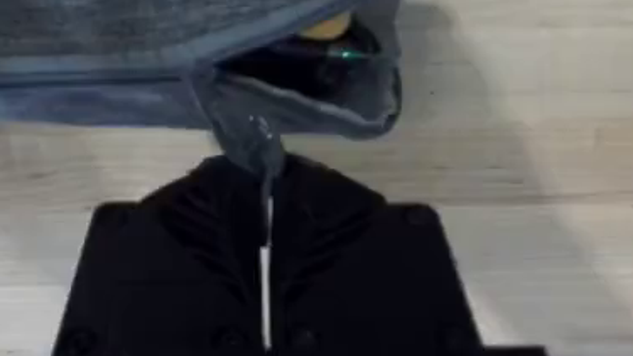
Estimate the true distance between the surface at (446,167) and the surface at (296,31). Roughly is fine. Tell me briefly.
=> Straight line: 13 cm.
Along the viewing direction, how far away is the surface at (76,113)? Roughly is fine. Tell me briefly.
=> It's 21 cm away.
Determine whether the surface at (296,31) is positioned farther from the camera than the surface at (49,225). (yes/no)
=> No
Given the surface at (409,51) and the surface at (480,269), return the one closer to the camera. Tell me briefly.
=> The surface at (409,51) is in front.
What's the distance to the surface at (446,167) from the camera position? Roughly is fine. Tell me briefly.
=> Maybe 31 cm.
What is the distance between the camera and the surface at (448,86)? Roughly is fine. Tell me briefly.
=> Roughly 29 cm.
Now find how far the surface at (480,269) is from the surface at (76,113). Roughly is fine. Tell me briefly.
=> Around 22 cm.
